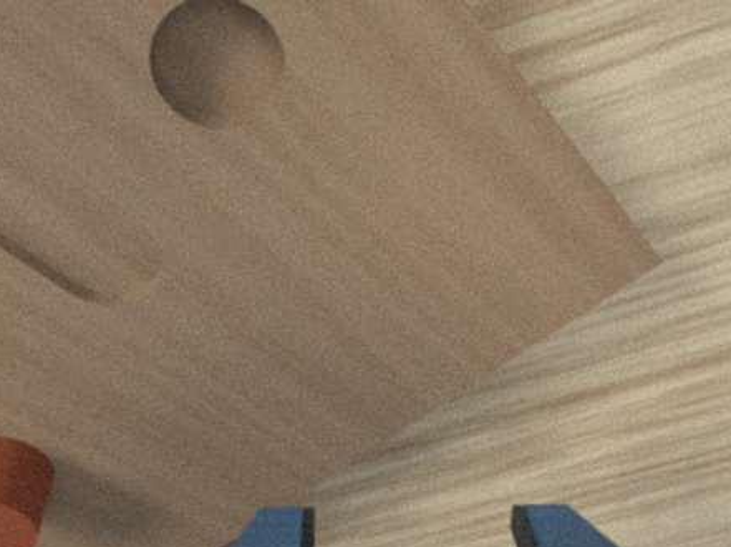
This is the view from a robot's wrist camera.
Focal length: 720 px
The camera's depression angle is 54 deg.
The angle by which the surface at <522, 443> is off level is 0 deg.
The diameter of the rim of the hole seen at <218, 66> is 1.9 centimeters.
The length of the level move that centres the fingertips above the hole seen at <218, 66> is 6.3 centimeters.
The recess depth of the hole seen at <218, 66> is 0.6 centimeters.
